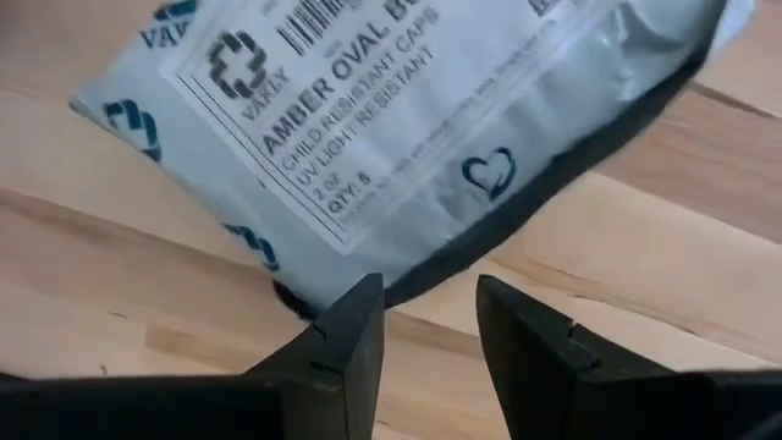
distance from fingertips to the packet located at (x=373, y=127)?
About 4.7 centimetres.
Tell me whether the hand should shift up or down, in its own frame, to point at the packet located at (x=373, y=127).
Up.
